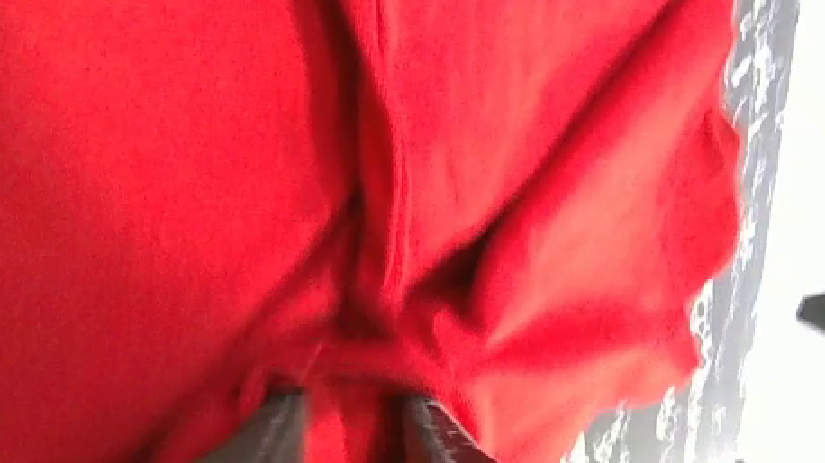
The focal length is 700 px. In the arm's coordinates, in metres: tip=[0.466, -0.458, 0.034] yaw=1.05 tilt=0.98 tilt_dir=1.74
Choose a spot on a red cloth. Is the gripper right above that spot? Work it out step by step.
Red cloth: pixel (148, 150)
Where the gripper would land: (333, 398)
Gap right in the image ≈ -0.039 m
Gap up in the image ≈ 0.055 m
Image right, in the arm's axes = (cos(yaw), sin(yaw)) = (cos(1.05), sin(1.05)) = (0.498, 0.867)
Image up, in the arm's axes = (-sin(yaw), cos(yaw)) = (-0.867, 0.498)
Move = gap right × image right + gap up × image up = -0.039 × (0.498, 0.867) + 0.055 × (-0.867, 0.498) = (-0.067, -0.006) m
Target = tip + move = (0.466, -0.458) + (-0.067, -0.006) = (0.399, -0.464) m
Distance to move = √((-0.067)² + (-0.006)²) = 0.067 m
Lined up (within 0.02 m)? 0.067 ≥ 0.02, so no
